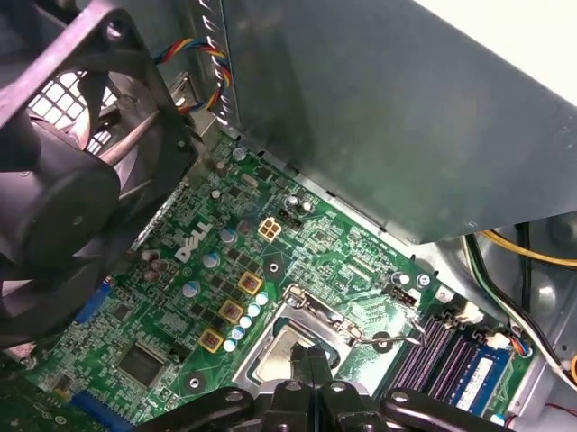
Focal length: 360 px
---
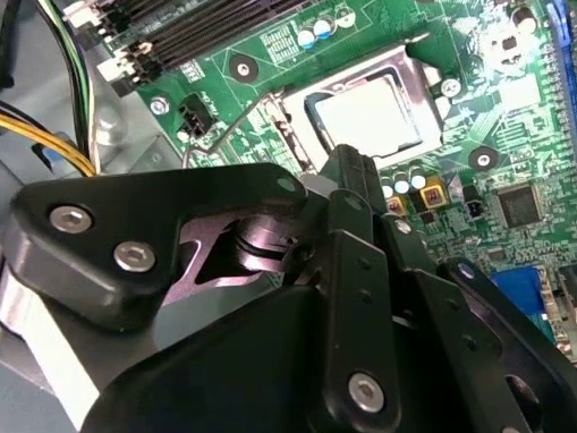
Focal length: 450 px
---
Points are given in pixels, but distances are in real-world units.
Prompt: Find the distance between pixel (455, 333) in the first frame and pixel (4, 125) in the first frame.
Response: ~0.220 m.

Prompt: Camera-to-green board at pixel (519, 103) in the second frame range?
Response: ~0.167 m.

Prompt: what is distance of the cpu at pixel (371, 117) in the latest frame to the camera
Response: ~0.176 m.

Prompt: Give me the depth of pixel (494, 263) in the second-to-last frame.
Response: ~0.226 m.

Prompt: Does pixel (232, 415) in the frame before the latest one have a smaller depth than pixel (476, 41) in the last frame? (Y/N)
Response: Y.

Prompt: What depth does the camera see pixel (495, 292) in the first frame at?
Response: ~0.209 m.

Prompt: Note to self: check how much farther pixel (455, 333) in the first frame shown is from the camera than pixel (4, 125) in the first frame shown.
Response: ~0.141 m.

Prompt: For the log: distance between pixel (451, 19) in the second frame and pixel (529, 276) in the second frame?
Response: ~0.129 m.

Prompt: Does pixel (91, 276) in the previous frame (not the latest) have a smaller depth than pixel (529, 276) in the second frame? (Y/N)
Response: Y.

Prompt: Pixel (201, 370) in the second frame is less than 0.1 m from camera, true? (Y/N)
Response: Y.

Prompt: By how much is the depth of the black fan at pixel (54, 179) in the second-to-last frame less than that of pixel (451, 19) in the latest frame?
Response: 0.061 m.

